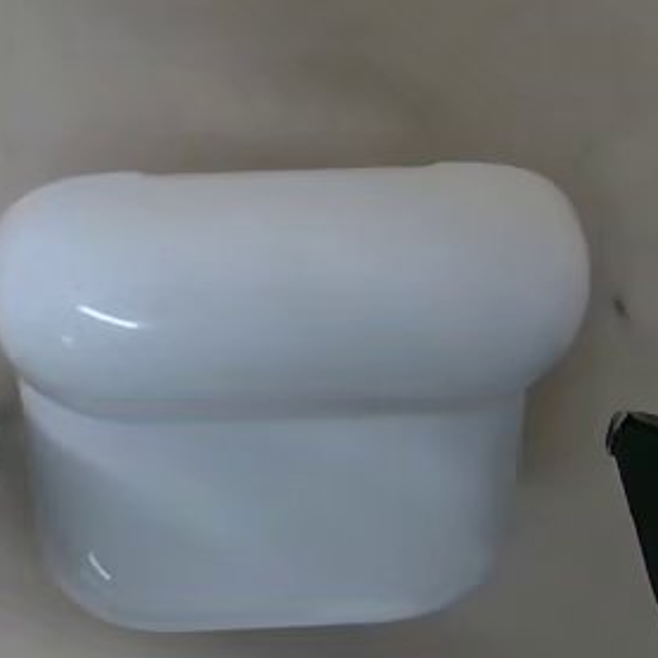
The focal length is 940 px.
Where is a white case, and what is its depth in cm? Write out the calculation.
Location: (285, 398)
Opposite edges: (23, 406), (527, 392)
Apparent size = √((527 - 23)² + (406 - 392)²) = 504 px
Physical size ≈ 4.7 cm
Distance from the camera = focal length × physical size / apparent size = 940 × 4.7 / 504 = 8.8 cm
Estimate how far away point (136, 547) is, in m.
0.092
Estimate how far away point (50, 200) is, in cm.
7.9
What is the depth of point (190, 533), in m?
0.092
